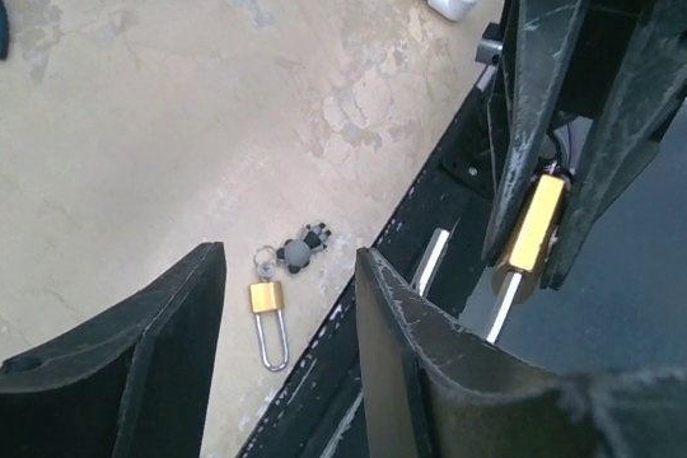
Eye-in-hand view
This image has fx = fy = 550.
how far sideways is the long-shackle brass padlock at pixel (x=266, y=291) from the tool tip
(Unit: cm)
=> Should be 3.9 cm left.
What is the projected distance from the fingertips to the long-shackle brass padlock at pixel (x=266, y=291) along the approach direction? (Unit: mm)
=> Around 172 mm forward.
